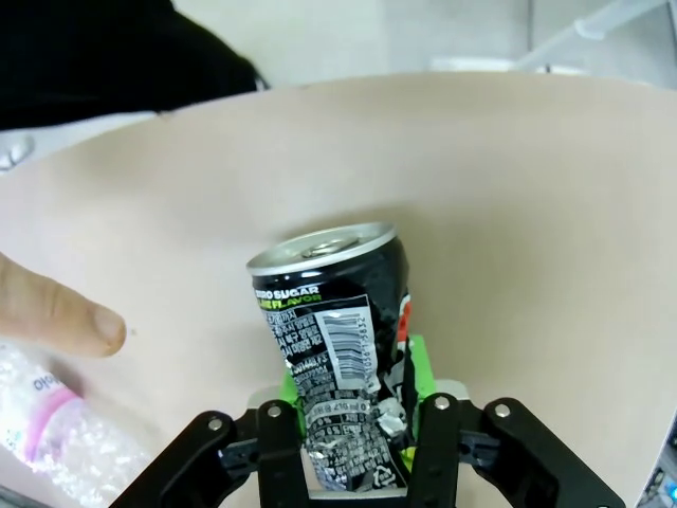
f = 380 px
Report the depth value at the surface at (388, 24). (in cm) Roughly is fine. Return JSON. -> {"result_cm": 82}
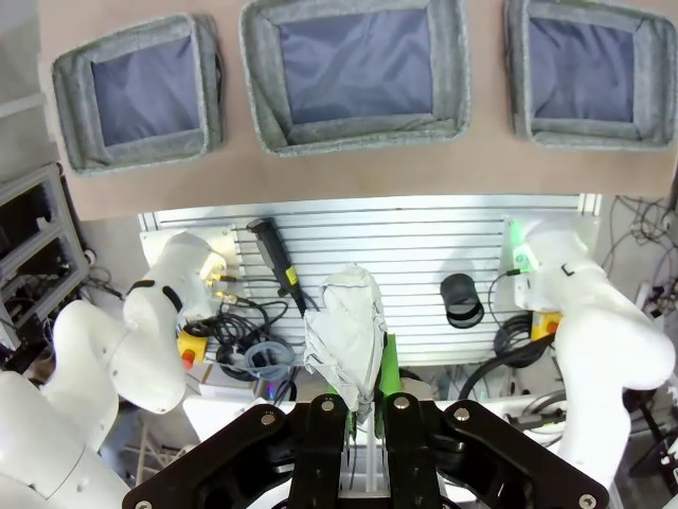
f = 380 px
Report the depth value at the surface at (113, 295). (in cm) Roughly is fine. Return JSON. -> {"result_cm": 188}
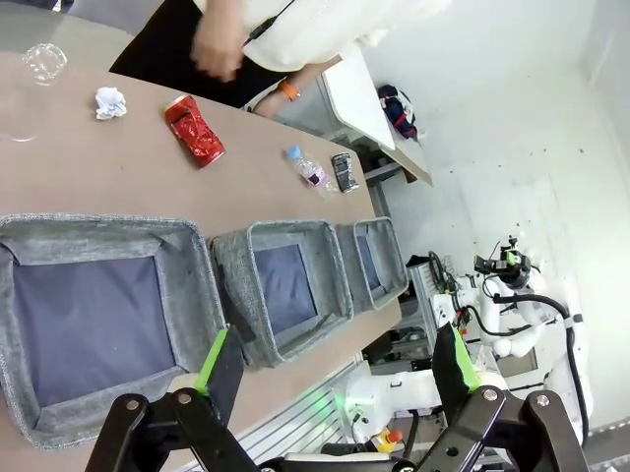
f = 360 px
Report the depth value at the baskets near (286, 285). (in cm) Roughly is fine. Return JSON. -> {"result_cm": 69}
